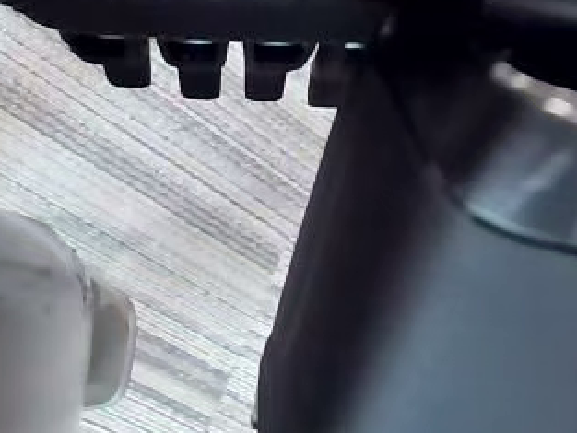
From the lens, the spot at pixel <104, 87> is about 447 millimeters away.
The spot at pixel <308, 21> has a depth from the camera of 55 millimeters.
The depth of the spot at pixel <135, 107> exceeds that of the spot at pixel <557, 148> by 421 millimeters.
From the camera's viewpoint, the farther of the spot at pixel <336, 266> and the spot at pixel <236, 152> is the spot at pixel <236, 152>.
Straight-line distance, the spot at pixel <135, 107> to the spot at pixel <222, 269>: 160 millimeters.
The image puts the spot at pixel <222, 269> at a depth of 484 millimeters.
The straight-line distance between the spot at pixel <104, 87> and the spot at pixel <557, 148> is 456 millimeters.
distance from the spot at pixel <236, 152> to the spot at pixel <308, 21> is roughly 452 millimeters
